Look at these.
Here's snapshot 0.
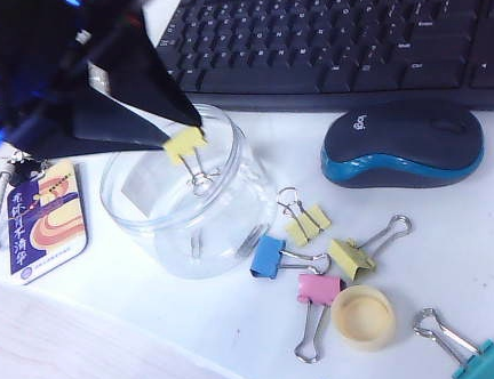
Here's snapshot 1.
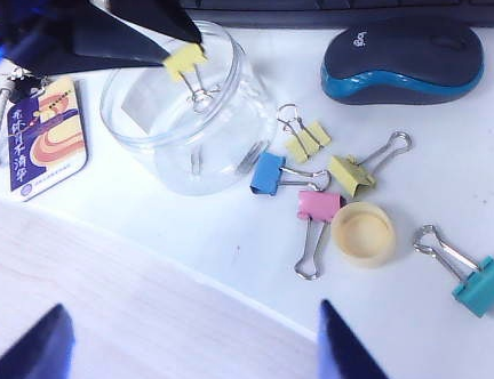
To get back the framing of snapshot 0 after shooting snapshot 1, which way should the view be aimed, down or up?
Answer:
Up.
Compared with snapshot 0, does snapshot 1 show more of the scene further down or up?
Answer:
Down.
